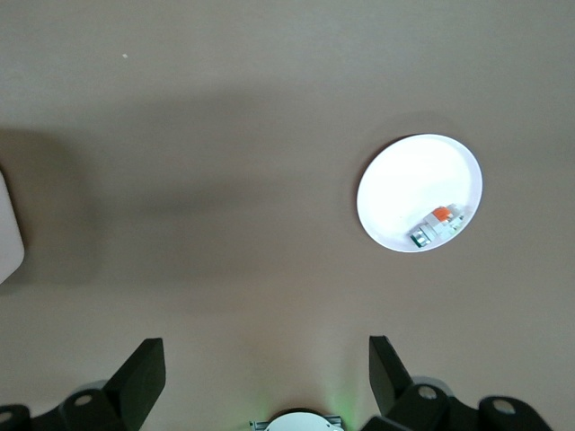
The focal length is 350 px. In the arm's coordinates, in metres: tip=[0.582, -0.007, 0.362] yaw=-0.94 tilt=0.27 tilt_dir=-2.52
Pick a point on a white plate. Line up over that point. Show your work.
White plate: pixel (424, 172)
Going straight down, the gripper lands at: (279, 161)
Gap right in the picture ≈ 0.214 m
Gap up in the picture ≈ -0.020 m
Picture right, in the arm's axes = (cos(yaw), sin(yaw)) = (cos(-0.94), sin(-0.94)) = (0.590, -0.808)
Picture up, in the arm's axes = (-sin(yaw), cos(yaw)) = (0.808, 0.590)
Move = gap right × picture right + gap up × picture up = 0.214 × (0.590, -0.808) + (-0.020) × (0.808, 0.590) = (0.110, -0.185) m
New position = tip + move = (0.582, -0.007) + (0.110, -0.185) = (0.692, -0.192) m
Length of the move = √(0.110² + (-0.185)²) = 0.215 m
Lined up already (within 0.02 m)? 0.215 ≥ 0.02, so no
